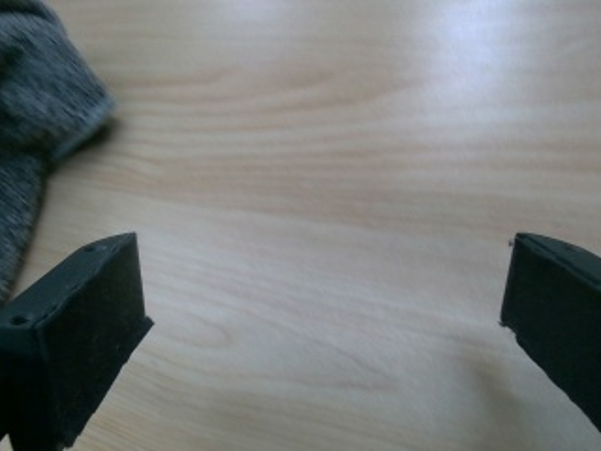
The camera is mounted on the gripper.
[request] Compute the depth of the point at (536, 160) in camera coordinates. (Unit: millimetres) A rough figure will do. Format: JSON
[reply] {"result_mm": 146}
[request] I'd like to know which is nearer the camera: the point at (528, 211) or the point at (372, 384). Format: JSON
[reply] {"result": "point at (372, 384)"}
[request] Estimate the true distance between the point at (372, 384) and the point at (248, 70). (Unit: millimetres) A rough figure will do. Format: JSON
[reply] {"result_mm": 159}
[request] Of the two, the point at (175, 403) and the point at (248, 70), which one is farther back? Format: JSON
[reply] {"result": "point at (248, 70)"}
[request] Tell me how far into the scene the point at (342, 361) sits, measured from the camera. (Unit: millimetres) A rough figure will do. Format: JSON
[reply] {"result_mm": 118}
